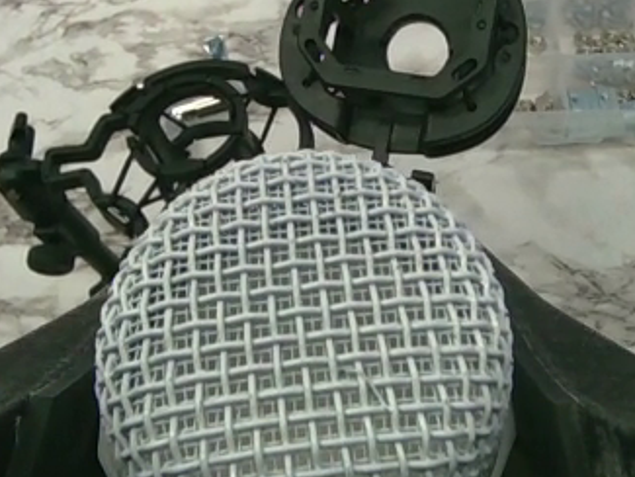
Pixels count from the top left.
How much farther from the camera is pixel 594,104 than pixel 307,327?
Close to 43.5 centimeters.
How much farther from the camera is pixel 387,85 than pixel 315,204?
Close to 21.0 centimeters.
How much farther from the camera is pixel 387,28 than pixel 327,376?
Close to 27.5 centimeters.
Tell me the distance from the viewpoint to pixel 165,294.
Around 8.7 centimeters.
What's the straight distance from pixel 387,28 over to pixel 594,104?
It comes to 22.8 centimeters.
